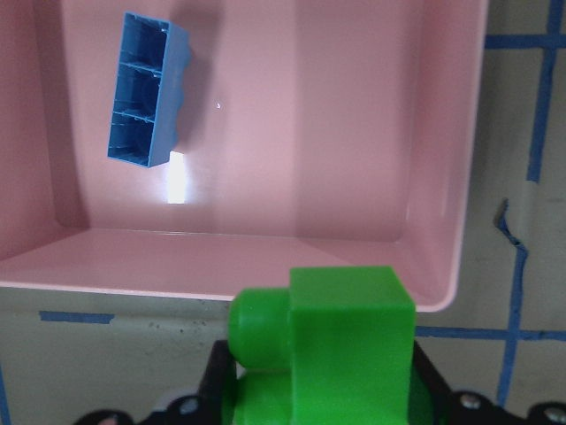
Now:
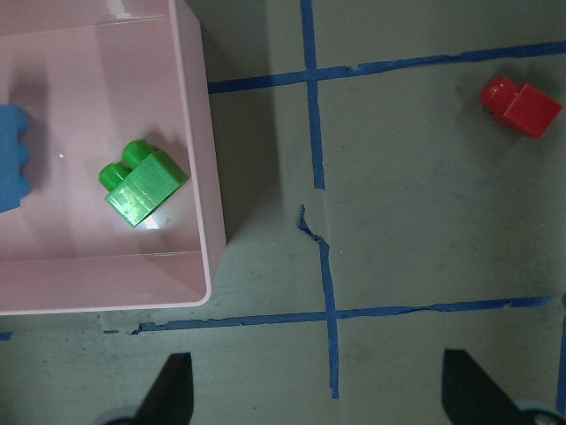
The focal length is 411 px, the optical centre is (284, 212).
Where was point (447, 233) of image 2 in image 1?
out of view
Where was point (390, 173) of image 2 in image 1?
out of view
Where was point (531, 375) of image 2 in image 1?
out of view
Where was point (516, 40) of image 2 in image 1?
out of view
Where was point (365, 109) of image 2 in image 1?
out of view
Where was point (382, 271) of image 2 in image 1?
out of view
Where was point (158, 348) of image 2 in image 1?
hidden
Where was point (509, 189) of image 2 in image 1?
out of view
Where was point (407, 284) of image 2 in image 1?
out of view
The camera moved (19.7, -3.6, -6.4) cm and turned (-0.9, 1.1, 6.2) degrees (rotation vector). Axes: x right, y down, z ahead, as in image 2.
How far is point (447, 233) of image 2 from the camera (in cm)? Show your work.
Same point in image 1: out of view, so can't triangulate
Estimated depth ≈ 39.8 cm
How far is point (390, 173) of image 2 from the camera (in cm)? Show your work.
Same point in image 1: out of view, so can't triangulate
Estimated depth ≈ 38.4 cm
